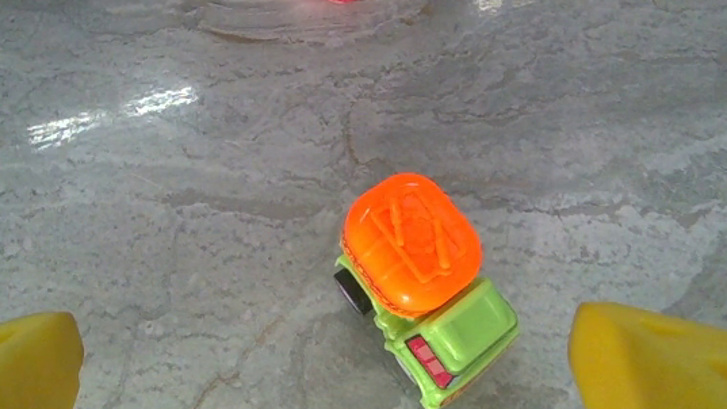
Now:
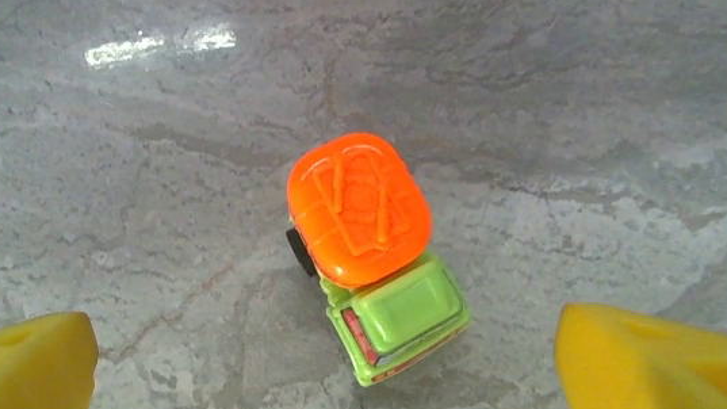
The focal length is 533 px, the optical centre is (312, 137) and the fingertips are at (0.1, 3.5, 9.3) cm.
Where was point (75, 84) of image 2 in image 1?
[99, 159]
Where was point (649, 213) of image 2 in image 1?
[647, 217]
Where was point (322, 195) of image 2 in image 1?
[384, 232]
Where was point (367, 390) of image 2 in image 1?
out of view
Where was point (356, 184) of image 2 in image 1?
[412, 219]
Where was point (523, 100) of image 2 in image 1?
[522, 131]
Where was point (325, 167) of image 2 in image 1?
[382, 207]
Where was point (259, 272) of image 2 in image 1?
[309, 319]
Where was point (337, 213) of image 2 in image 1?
[401, 246]
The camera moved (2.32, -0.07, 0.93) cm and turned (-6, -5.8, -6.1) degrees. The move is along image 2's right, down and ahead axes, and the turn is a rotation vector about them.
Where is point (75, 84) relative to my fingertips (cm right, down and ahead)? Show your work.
Match in image 1: (99, 159)
Lens distortion: small
Corrected for the turn = (99, 159) rotated by (6, 5.8, 6.1) degrees = (161, 84)
Parallax in x = 161 − 75 = 86 px
Pixels from centre = 161 − 312 = -151 px
Depth = (focal length × move right − pixels from centre × move ahead) / parallax = (533 × 2.32 − (-151) × 0.93) / 86 = (1236.56 − (-140.43)) / 86 = 1376.99 / 86 = 16.0 cm
Right of the camera = (x − centre x) × depth / focal length = (75 − 312) × 16.0 / 533 = -7.1 cm
Down from the camera = (y − centre y) × depth / focal length = (84 − 137) × 16.0 / 533 = -1.6 cm
Offset = (right, down, depth) − fingertips = (-7.1, -1.6, 16.0) − (0.1, 3.5, 9.3) = (-7.2, -5.1, 6.7) cm
Would closing now pinch that exact spot? no
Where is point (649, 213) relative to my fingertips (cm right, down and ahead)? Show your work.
Match in image 1: (647, 217)
Lens distortion: small
Corrected for the turn = (647, 217) rotated by (6, 5.8, 6.1) degrees = (714, 204)
Parallax in x = 714 − 649 = 65 px
Pixels from centre = 714 − 312 = 402 px
Depth = (focal length × move right − pixels from centre × move ahead) / parallax = (533 × 2.32 − 402 × 0.93) / 65 = (1236.56 − 373.86) / 65 = 862.7 / 65 = 13.3 cm
Right of the camera = (x − centre x) × depth / focal length = (649 − 312) × 13.3 / 533 = 8.4 cm
Down from the camera = (y − centre y) × depth / focal length = (213 − 137) × 13.3 / 533 = 1.9 cm
Offset = (right, down, depth) − fingertips = (8.4, 1.9, 13.3) − (0.1, 3.5, 9.3) = (8.3, -1.6, 4.0) cm
Would closing now pinch that exact spot? no
